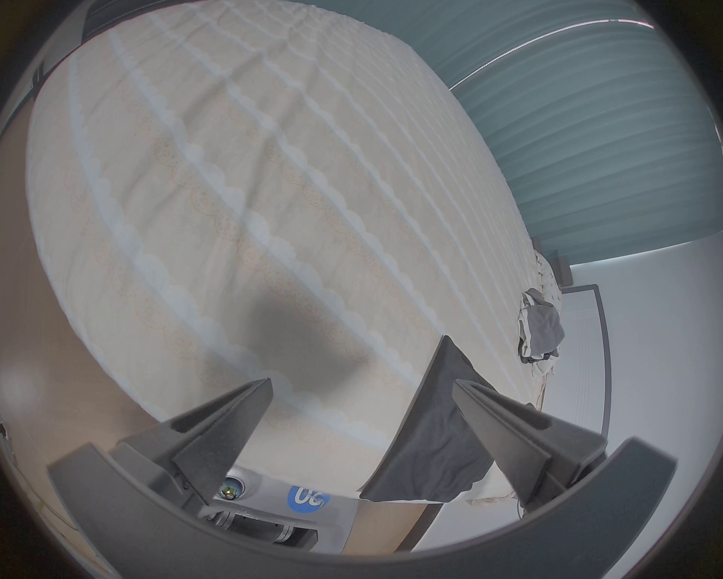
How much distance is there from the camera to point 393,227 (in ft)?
0.714

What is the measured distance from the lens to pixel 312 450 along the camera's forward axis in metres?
0.128

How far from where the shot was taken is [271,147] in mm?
141

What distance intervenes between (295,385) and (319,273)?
88mm

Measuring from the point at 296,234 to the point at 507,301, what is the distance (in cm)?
55.4

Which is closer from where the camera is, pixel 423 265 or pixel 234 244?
pixel 234 244

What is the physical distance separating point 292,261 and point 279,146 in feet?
0.364

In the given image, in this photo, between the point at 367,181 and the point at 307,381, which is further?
the point at 367,181

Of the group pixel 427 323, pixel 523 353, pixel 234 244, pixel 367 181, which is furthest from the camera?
pixel 523 353

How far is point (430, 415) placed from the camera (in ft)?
0.639

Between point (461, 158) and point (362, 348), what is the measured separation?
54.4cm

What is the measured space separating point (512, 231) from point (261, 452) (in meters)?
0.952

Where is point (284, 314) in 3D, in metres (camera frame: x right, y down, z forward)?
(-0.055, 0.018, 0.135)

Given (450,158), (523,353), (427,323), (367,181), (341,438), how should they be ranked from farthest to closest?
(523,353)
(450,158)
(427,323)
(367,181)
(341,438)

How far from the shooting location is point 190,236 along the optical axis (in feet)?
0.333

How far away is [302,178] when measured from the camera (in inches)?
6.18

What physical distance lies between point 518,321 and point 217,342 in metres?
0.731

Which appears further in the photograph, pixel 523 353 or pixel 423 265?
pixel 523 353

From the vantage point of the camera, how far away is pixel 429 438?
18.8 cm

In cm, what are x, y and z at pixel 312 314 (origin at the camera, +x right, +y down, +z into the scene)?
(-3.8, 1.9, 14.8)

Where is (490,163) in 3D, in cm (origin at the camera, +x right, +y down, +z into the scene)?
(59.4, -57.6, 69.8)

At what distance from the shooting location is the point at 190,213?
102 mm

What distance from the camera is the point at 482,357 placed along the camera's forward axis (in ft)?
1.051
